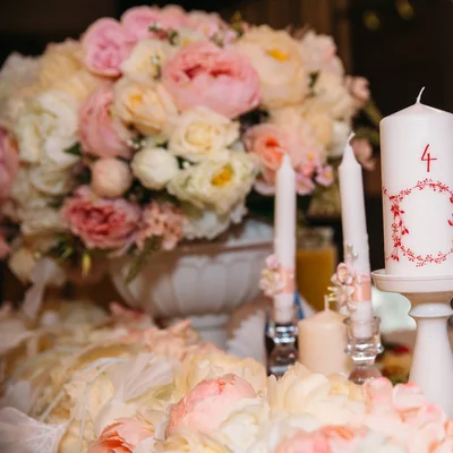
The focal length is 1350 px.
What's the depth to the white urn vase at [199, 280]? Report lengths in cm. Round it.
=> 168
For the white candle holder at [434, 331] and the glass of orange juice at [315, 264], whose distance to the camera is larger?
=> glass of orange juice
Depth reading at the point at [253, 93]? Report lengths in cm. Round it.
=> 161
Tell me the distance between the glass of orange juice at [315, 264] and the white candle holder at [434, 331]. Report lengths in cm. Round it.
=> 76
